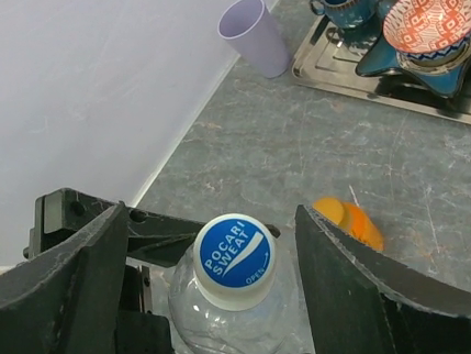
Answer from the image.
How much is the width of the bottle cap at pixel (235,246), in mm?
29 millimetres.
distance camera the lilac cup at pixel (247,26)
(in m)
0.728 metres.
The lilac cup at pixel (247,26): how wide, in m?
0.075 metres.
